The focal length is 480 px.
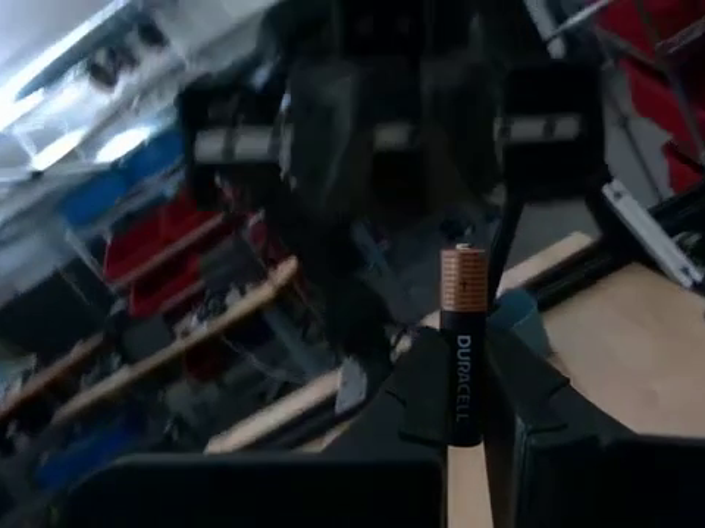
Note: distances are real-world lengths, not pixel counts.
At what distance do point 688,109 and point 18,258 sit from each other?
14.511 feet

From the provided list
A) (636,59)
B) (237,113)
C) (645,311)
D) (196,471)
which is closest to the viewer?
(196,471)

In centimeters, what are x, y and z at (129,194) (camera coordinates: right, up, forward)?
(-162.9, 51.4, 367.5)

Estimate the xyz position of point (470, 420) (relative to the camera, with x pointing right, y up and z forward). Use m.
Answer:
(0.022, -0.029, 0.086)

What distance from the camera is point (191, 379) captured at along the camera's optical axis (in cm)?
374.5

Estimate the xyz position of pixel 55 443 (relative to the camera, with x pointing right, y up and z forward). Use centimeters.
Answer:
(-191.4, -116.7, 324.5)

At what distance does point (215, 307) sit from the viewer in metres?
2.763

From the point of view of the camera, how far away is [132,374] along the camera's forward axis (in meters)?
2.851

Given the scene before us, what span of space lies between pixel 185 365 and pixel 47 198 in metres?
1.620

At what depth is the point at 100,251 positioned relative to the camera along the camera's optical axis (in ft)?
12.480

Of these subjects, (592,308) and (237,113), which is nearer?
(237,113)

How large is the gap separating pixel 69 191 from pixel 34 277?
0.791 meters

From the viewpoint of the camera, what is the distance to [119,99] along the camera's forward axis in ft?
12.285

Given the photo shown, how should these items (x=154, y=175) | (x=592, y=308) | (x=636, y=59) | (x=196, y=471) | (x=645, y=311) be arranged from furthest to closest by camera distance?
(x=154, y=175) → (x=636, y=59) → (x=592, y=308) → (x=645, y=311) → (x=196, y=471)

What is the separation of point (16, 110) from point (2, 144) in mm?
280

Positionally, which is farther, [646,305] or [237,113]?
[646,305]

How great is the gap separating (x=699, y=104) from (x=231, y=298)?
238.4 centimetres

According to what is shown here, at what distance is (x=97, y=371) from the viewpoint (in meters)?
3.334

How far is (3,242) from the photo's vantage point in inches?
152.77

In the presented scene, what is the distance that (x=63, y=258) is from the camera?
152.13 inches

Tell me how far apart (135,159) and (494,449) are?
3.937 metres

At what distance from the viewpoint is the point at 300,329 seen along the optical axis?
299.0cm

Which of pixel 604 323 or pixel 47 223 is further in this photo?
pixel 47 223
